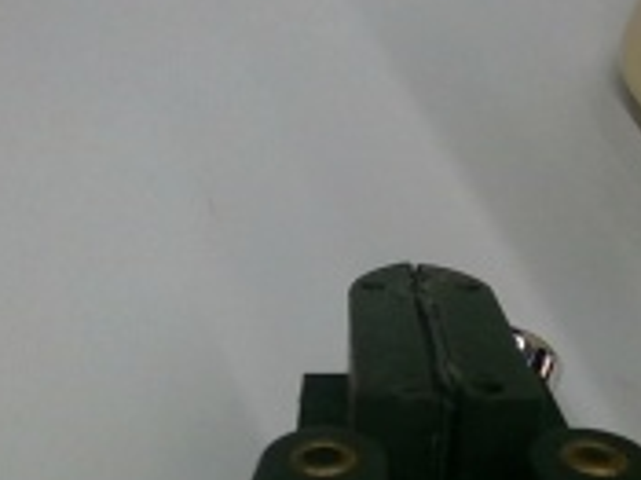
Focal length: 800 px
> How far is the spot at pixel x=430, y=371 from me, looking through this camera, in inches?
It's 3.1 inches away.
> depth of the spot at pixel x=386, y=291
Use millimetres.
I'd estimate 98 millimetres.
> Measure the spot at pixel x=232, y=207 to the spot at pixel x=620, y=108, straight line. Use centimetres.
It's about 10.0 centimetres.
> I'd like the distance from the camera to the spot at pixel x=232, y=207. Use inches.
It's roughly 6.8 inches from the lens.
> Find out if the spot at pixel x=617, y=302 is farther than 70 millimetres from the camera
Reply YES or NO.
YES.
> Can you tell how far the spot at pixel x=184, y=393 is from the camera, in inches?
Roughly 5.8 inches from the viewpoint.
